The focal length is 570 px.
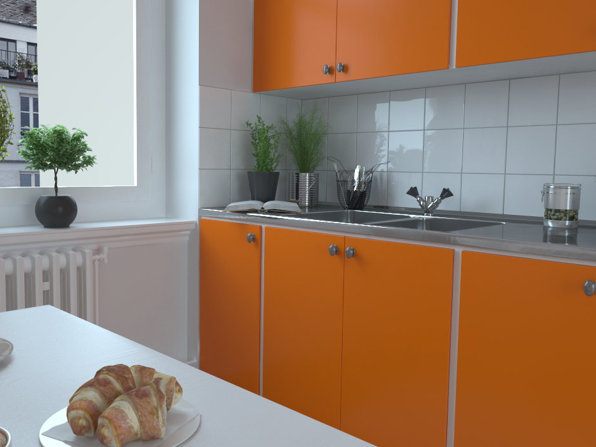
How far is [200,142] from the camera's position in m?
2.54

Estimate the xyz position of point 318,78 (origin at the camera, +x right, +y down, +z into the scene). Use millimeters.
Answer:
(87, -624, 2438)

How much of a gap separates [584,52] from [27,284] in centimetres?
203

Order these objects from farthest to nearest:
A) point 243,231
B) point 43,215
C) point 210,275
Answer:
point 210,275 → point 243,231 → point 43,215

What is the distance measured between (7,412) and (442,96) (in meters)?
2.16

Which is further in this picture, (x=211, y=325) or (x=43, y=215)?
(x=211, y=325)

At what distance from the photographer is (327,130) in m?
2.89

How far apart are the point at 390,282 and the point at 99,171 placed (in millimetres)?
1389

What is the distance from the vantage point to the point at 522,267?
1564 mm

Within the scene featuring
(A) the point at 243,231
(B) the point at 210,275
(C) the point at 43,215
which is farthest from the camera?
(B) the point at 210,275

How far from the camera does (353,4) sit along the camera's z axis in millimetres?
2282

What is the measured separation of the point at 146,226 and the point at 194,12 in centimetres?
98

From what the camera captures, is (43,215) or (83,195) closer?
(43,215)

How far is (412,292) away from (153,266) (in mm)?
1230

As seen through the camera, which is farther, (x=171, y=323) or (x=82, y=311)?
(x=171, y=323)

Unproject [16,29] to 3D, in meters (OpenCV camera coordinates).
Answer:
(-1.10, -0.75, 2.17)

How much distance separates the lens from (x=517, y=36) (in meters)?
1.84

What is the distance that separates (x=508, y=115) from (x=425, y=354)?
1046 mm

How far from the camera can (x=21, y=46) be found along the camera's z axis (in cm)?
219

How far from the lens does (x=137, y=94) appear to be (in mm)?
2562

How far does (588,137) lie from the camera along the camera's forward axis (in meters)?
2.05

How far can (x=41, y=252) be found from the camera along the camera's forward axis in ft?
6.96

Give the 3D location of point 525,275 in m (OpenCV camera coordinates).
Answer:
(0.62, 0.14, 1.56)
